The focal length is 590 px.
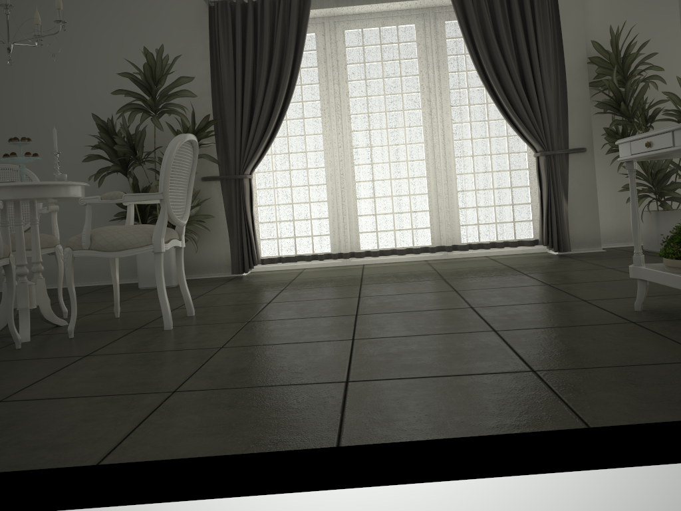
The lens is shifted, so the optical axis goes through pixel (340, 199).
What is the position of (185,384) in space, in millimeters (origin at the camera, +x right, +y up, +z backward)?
(-544, -648, -2065)

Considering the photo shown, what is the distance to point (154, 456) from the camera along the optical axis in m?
1.45

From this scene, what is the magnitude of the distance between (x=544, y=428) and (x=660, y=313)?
59.7 inches

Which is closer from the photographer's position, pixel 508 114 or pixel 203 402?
pixel 203 402

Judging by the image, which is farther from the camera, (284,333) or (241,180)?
(241,180)

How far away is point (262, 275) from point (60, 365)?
3.10 meters

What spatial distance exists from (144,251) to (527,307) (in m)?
2.01

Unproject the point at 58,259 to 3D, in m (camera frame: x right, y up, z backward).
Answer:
(-1.80, -0.38, -3.74)

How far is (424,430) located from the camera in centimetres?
149

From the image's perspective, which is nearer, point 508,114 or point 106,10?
point 508,114

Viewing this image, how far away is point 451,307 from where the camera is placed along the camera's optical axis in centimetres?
318

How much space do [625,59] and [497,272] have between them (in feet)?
7.83

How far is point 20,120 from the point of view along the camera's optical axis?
580cm

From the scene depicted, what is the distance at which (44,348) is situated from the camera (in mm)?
2871

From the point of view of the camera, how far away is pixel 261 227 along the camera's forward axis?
5.56 m

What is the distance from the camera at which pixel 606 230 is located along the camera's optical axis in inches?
227

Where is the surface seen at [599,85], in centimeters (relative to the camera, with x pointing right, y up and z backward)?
(247, 109, -561)

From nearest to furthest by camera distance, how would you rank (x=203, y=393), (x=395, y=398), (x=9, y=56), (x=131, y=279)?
(x=395, y=398) < (x=203, y=393) < (x=9, y=56) < (x=131, y=279)

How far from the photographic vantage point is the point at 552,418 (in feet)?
4.94

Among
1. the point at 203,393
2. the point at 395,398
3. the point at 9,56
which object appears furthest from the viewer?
the point at 9,56

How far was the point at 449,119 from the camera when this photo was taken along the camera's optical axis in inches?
218

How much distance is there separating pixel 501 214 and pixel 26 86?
4.77m

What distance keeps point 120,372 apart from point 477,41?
422 cm
